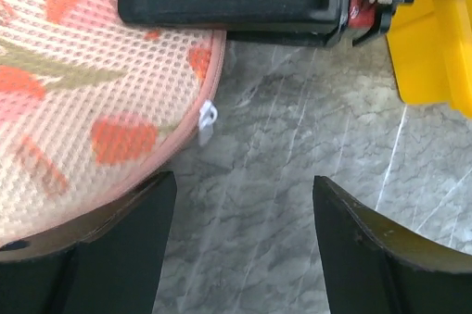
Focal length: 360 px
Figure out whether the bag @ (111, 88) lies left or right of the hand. left
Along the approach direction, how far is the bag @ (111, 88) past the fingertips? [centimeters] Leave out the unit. 1.6
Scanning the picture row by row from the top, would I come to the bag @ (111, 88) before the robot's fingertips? yes
